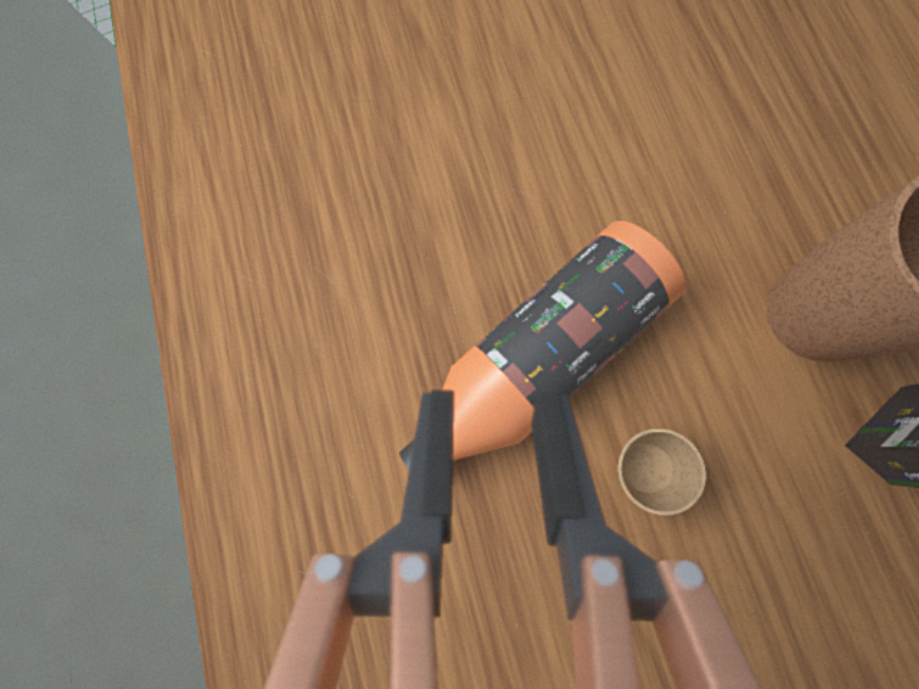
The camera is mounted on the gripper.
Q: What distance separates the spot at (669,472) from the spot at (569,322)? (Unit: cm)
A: 13.5
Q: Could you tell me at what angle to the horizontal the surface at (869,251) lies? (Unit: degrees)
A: 90
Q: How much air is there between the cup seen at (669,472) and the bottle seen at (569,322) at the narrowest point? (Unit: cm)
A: 4.5
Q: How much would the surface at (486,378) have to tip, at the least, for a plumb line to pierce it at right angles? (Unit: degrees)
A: 14
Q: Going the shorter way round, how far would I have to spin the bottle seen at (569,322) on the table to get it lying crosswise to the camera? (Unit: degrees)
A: 41
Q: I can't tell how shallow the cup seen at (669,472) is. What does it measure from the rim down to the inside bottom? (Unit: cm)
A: 3.4
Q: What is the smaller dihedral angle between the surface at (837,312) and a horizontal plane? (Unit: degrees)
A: 89
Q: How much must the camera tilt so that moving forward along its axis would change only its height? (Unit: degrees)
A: 13
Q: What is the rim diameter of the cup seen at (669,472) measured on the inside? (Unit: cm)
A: 4.9
